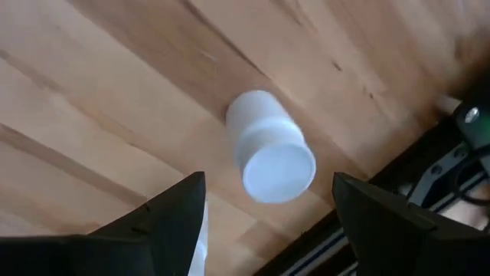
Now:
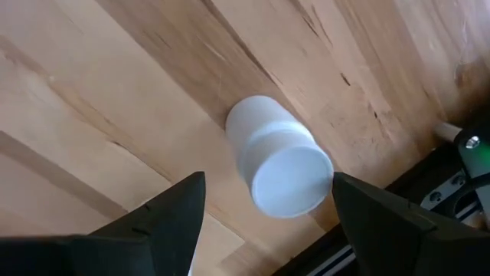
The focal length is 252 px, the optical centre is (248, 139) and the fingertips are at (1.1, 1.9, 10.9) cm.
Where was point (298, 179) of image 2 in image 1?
[286, 171]
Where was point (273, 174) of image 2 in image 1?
[260, 166]
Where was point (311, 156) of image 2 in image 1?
[296, 150]
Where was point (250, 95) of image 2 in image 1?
[245, 90]
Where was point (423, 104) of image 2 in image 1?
[420, 80]
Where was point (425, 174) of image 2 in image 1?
[426, 148]
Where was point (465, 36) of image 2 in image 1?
[461, 6]
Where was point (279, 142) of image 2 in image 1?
[266, 139]
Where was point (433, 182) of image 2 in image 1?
[434, 156]
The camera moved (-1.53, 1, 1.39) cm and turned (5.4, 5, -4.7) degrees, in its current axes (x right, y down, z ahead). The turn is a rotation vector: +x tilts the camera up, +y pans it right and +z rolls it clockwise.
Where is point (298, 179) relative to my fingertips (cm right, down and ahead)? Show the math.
Same point in image 1: (286, 171)
Lens distortion: small
With the camera's turn undone = (286, 171) rotated by (-5.4, -5, 4.7) degrees = (260, 197)
Shift in x = 260 - 298 = -38 px
Pixels from centre = 260 - 248 = 12 px
Depth = (focal length * move right - pixels from centre * move ahead) / shift = (252 * (-1.53) - 12 * 1.39) / (-38) = (-385.56 - 16.68) / (-38) = -402.24 / (-38) = 10.6 cm
Right of the camera = (x - centre x) * depth / focal length = (298 - 248) * 10.6 / 252 = 2.1 cm
Down from the camera = (y - centre y) * depth / focal length = (179 - 139) * 10.6 / 252 = 1.7 cm
Offset = (right, down, depth) - fingertips = (2.1, 1.7, 10.6) - (1.1, 1.9, 10.9) = (1.0, -0.2, -0.3) cm
Between the fingers? yes
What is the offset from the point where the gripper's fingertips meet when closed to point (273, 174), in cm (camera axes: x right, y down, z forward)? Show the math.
Same point in image 1: (260, 166)
Lens distortion: small
With the camera's turn undone = (260, 166) rotated by (-5.4, -5, 4.7) degrees = (235, 190)
Shift in x = 235 - 273 = -38 px
Pixels from centre = 235 - 248 = -13 px
Depth = (focal length * move right - pixels from centre * move ahead) / shift = (252 * (-1.53) - (-13) * 1.39) / (-38) = (-385.56 - (-18.07)) / (-38) = -367.49 / (-38) = 9.7 cm
Right of the camera = (x - centre x) * depth / focal length = (273 - 248) * 9.7 / 252 = 1.0 cm
Down from the camera = (y - centre y) * depth / focal length = (174 - 139) * 9.7 / 252 = 1.3 cm
Offset = (right, down, depth) - fingertips = (1.0, 1.3, 9.7) - (1.1, 1.9, 10.9) = (-0.1, -0.6, -1.2) cm
Between the fingers? yes
